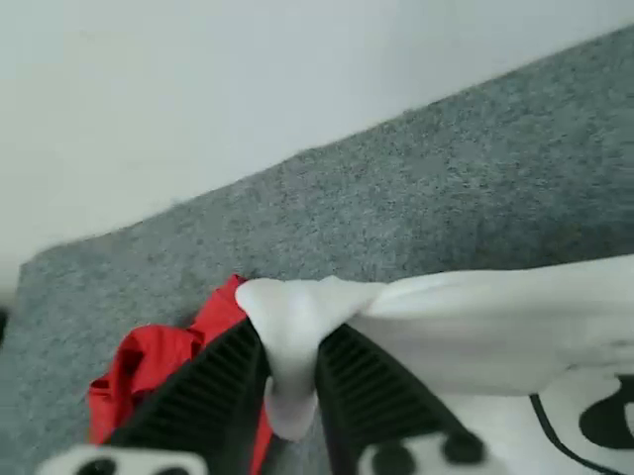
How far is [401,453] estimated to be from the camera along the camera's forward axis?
74 millimetres

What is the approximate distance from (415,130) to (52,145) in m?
0.332

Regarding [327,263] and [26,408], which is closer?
[327,263]

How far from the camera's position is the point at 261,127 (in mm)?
429

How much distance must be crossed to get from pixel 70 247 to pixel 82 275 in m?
0.054

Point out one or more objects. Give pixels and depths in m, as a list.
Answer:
- red shirt (139, 372): 0.344 m
- pale wall (199, 79): 0.379 m

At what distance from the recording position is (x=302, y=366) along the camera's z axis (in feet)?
0.390

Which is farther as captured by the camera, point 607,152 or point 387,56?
point 387,56

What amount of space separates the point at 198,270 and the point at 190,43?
204 millimetres

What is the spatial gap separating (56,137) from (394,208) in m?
0.305

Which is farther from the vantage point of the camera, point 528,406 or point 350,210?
point 350,210

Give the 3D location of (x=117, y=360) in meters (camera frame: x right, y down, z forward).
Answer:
(-0.150, 0.093, 0.341)

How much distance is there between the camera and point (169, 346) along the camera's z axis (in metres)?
0.347

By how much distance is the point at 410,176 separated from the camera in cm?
39.4

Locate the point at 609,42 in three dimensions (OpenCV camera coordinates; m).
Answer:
(0.255, -0.170, 0.386)

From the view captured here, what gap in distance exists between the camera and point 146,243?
48.5 cm

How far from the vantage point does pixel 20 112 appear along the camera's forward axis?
0.371 meters

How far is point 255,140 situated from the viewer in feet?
1.441
